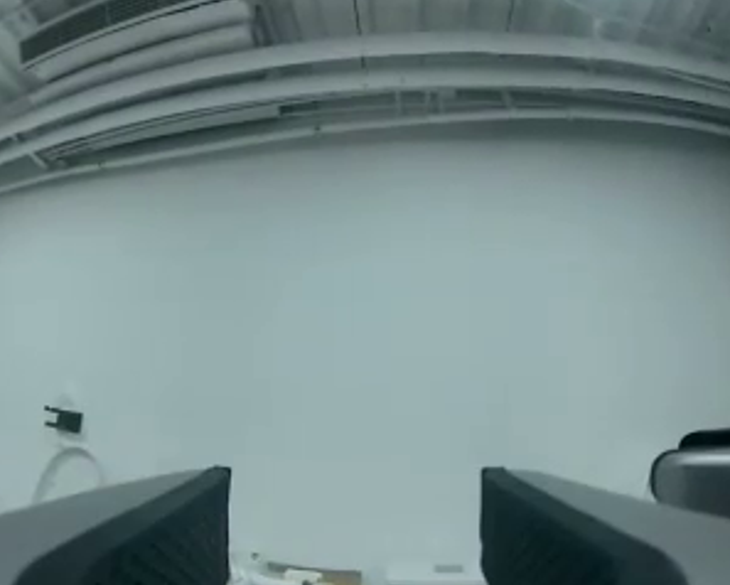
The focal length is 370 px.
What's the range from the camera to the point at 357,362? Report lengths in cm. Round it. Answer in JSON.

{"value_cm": 135}

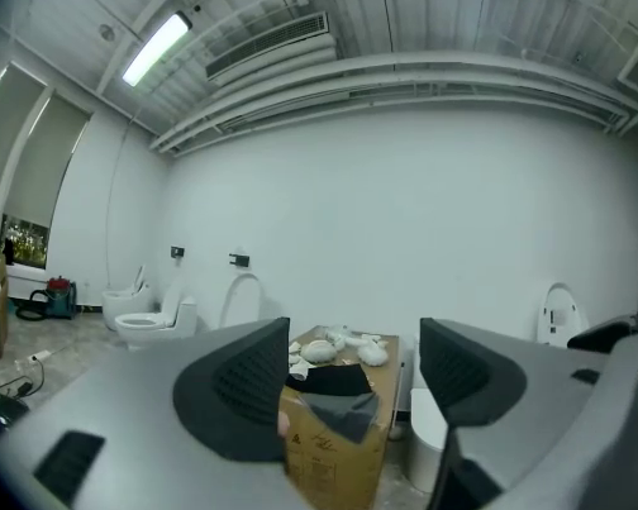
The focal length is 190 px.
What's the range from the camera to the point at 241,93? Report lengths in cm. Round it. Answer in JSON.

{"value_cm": 139}

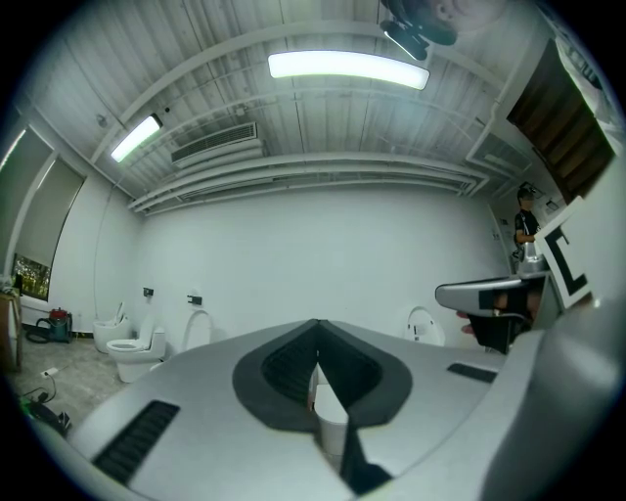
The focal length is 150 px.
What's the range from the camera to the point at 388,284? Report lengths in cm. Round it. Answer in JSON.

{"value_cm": 141}

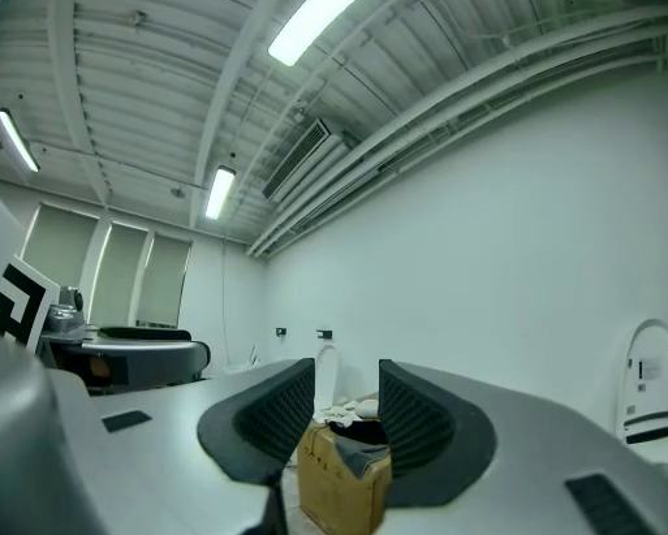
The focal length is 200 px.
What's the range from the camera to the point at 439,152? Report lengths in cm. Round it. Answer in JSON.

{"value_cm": 139}

